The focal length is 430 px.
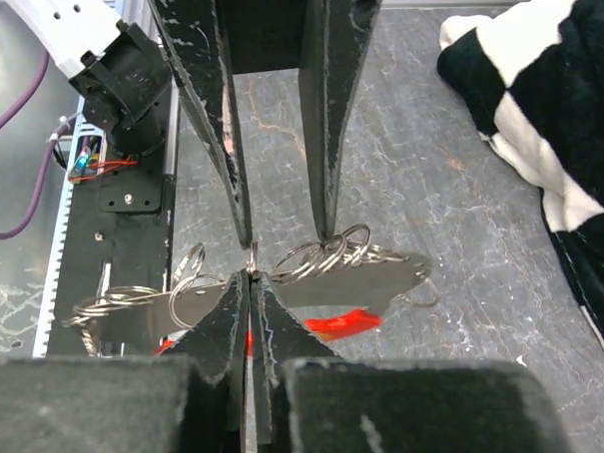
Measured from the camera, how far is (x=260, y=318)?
0.102 m

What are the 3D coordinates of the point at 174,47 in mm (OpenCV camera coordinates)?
(-38, -54, 127)

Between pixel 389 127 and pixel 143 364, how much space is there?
0.551 meters

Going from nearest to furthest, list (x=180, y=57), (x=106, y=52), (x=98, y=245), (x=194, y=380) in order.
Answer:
(x=194, y=380), (x=180, y=57), (x=106, y=52), (x=98, y=245)

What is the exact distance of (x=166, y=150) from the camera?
500 mm

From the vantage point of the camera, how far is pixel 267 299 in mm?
114

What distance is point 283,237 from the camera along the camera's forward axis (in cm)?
47.6

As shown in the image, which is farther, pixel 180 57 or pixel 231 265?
pixel 231 265

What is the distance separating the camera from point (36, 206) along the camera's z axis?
444 mm

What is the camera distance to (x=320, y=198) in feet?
0.528

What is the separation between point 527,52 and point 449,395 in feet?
1.690

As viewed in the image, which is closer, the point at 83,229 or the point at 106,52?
the point at 106,52

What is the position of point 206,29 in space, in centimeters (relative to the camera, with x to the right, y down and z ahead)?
(-2.9, -5.8, 12.6)

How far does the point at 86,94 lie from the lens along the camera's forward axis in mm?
387

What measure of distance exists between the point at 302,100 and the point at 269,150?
0.346 metres

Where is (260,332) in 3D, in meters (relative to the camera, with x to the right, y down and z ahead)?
(-0.009, 0.024, 0.095)

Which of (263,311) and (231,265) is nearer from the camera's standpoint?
(263,311)

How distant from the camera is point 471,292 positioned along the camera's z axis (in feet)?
1.546

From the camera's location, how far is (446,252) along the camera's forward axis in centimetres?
48.8

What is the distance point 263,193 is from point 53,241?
0.238m

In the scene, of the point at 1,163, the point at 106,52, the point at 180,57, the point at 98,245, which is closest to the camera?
the point at 180,57

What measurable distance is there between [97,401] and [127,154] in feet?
1.609

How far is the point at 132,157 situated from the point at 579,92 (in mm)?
454
